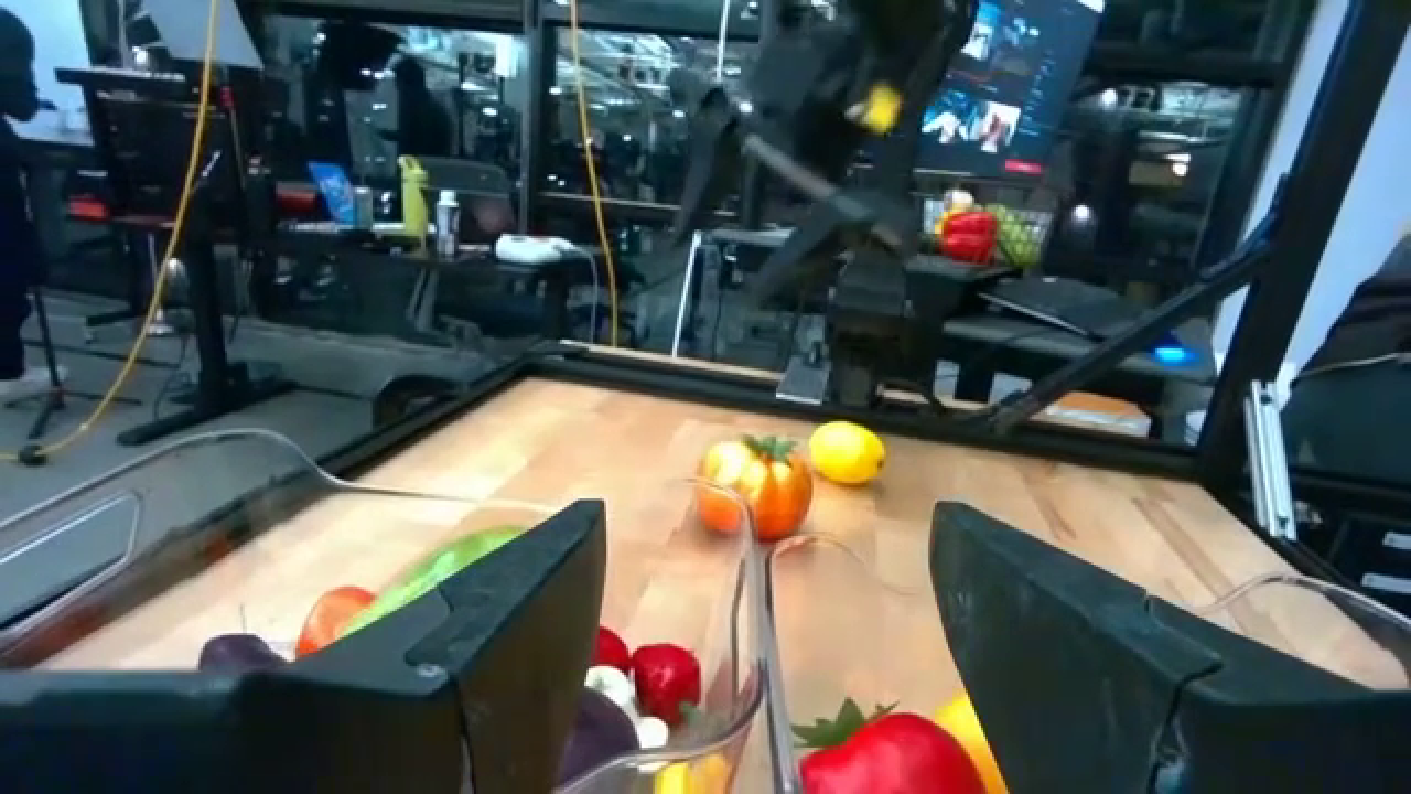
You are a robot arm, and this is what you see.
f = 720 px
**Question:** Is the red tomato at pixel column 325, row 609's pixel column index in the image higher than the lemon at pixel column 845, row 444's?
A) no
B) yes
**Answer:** A) no

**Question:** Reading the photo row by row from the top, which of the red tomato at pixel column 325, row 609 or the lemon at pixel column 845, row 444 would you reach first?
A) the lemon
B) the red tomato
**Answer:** A) the lemon

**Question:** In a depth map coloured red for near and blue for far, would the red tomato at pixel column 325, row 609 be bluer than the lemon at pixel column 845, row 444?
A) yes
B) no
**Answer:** B) no

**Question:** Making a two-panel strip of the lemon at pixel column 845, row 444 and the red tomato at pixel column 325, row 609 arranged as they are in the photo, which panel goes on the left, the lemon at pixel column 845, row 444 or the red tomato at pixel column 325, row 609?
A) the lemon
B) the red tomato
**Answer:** B) the red tomato

